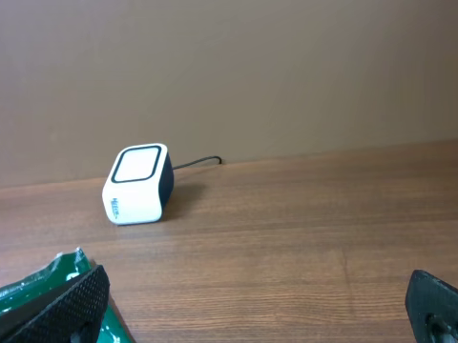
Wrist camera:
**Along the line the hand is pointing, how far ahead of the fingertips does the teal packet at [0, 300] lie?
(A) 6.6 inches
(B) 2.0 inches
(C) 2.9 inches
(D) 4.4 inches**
(A)

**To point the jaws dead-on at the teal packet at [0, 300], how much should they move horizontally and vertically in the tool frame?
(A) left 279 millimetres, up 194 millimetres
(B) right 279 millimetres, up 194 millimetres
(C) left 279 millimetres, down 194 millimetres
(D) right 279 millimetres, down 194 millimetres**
(C)

